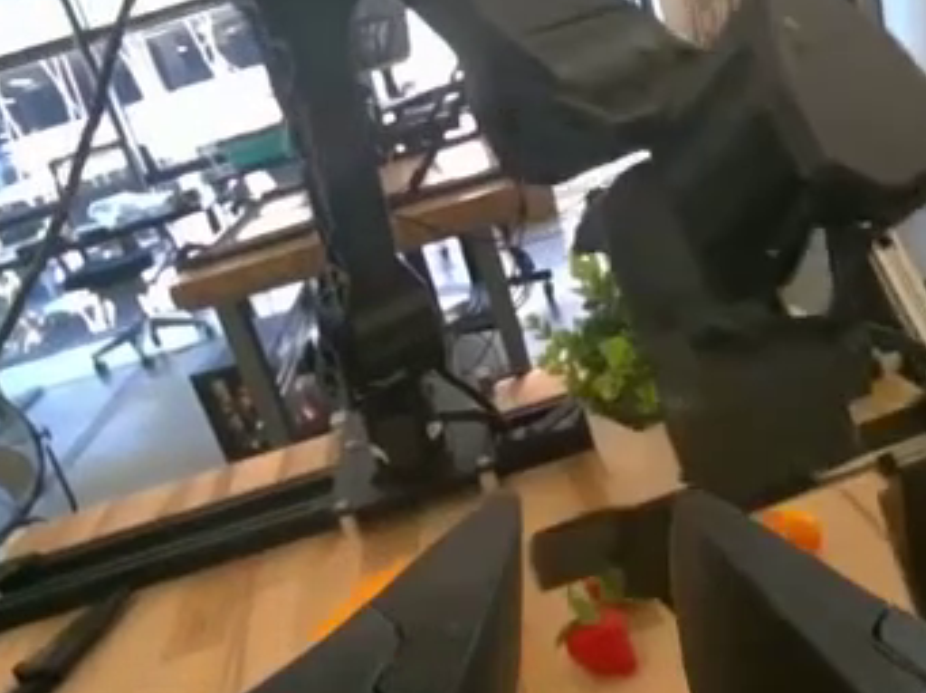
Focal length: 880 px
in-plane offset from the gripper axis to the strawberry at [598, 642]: right by 0.9 in / down by 8.3 in
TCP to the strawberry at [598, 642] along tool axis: 10.3 in
